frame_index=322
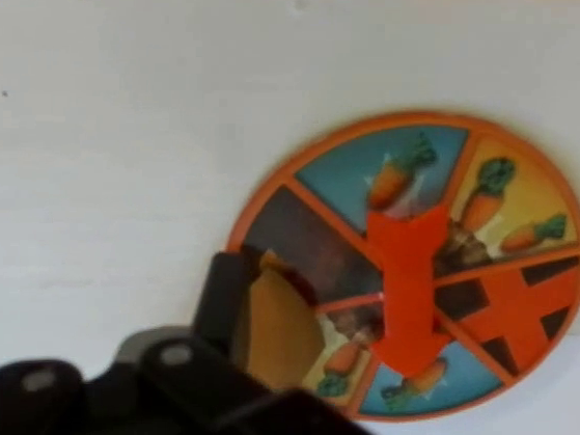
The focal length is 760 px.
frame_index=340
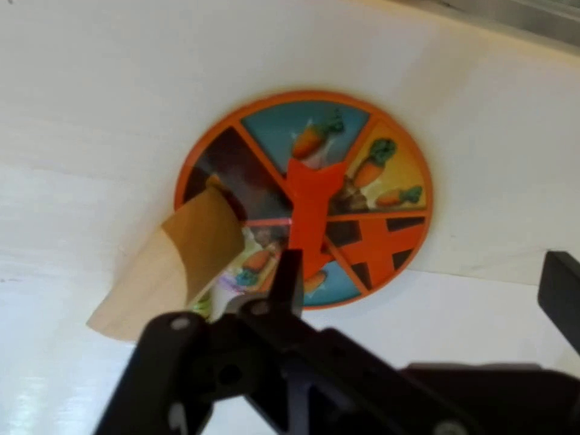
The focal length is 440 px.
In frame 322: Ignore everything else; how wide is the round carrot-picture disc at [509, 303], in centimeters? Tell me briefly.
I'd put it at 7.2 centimeters.
